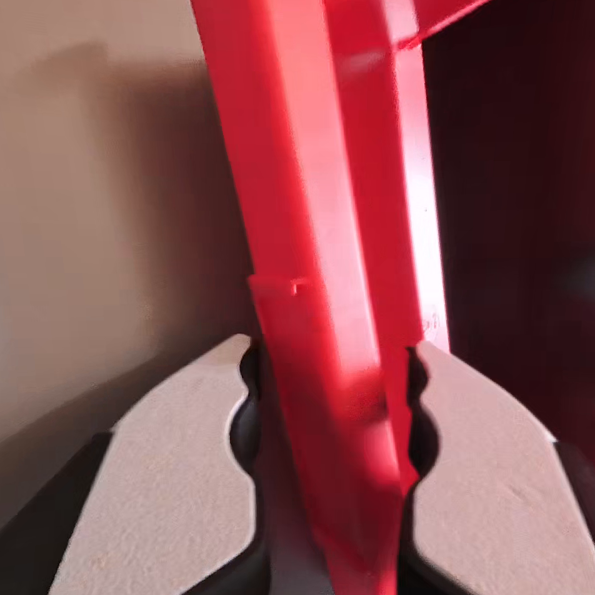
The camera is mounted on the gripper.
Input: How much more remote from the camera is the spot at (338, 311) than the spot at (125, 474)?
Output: 0.026 m
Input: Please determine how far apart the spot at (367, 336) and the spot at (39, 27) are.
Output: 0.100 m
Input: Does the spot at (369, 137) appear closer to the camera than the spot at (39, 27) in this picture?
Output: nope
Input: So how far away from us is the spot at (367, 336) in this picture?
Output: 0.114 m
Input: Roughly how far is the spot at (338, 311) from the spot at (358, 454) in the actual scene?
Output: 0.036 m
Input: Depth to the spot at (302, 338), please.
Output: 0.115 m
